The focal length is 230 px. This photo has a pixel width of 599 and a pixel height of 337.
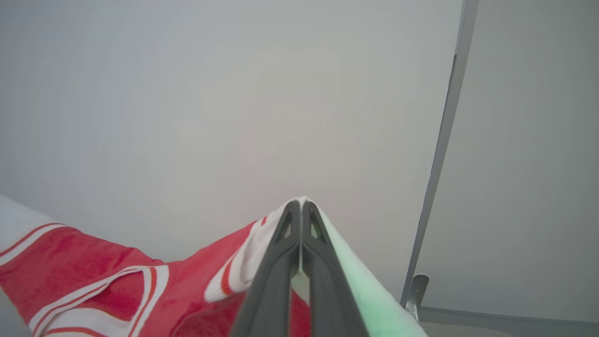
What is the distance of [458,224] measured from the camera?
55.7 cm

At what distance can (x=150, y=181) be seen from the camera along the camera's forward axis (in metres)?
0.576

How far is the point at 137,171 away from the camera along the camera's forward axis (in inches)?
22.20

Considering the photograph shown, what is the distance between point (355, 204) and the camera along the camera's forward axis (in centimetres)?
55.1

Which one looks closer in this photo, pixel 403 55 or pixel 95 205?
pixel 403 55

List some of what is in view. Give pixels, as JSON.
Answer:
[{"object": "garment", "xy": [84, 276]}]

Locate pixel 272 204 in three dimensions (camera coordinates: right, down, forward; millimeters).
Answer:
(-65, 91, 569)

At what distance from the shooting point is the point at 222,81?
47.5cm

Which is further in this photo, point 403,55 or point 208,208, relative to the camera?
point 208,208

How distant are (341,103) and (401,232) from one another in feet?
1.159

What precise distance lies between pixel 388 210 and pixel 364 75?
313 mm

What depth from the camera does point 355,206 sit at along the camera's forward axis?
0.553 m

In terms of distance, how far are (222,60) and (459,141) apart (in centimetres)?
51.6

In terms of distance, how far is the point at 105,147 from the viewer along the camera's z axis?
1.797ft

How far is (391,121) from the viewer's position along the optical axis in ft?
1.568

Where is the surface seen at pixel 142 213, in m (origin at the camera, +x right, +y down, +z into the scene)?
(-0.422, 0.124, 0.618)

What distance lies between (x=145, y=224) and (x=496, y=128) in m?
0.874

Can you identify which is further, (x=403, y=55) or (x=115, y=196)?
(x=115, y=196)
